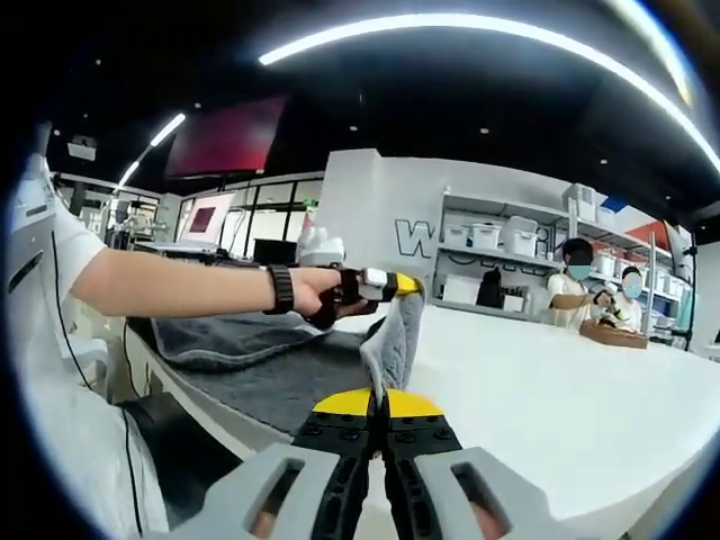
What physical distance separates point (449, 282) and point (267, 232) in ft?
10.995

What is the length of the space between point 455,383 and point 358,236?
2781 mm

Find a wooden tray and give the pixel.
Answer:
(613, 333)

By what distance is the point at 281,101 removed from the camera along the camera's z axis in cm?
68.2

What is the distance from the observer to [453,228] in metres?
2.393

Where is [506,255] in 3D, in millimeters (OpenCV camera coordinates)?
(1295, -250, 2038)

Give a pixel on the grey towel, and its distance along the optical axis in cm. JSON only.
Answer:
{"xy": [225, 335], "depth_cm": 29.4}

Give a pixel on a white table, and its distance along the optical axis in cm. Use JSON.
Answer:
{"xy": [540, 394], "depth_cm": 24.2}

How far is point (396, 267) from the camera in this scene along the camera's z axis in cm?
304.1

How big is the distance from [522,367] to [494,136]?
2.846 metres

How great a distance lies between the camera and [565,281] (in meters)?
1.222

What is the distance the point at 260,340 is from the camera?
317 mm

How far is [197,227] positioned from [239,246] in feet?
13.269

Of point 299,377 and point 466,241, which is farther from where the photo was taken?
point 466,241

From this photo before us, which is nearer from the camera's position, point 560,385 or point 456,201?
point 560,385

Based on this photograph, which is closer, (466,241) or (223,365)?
(223,365)

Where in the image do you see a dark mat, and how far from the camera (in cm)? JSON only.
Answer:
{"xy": [281, 388], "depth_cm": 20.5}

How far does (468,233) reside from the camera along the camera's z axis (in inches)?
92.82

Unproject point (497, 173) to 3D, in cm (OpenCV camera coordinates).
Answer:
(167.4, -144.8, 263.9)

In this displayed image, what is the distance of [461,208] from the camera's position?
2.592 metres

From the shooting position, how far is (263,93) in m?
0.679
